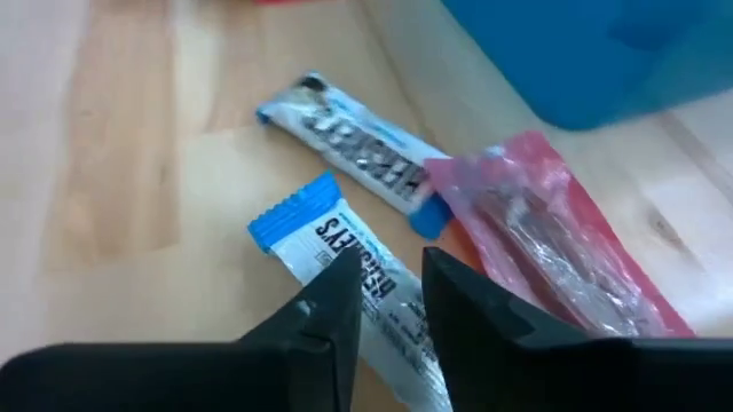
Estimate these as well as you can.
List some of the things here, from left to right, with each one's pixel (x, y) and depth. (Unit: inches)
1. pink clear candy package: [534, 229]; 4.9 in
2. blue plastic container: [578, 64]; 5.4 in

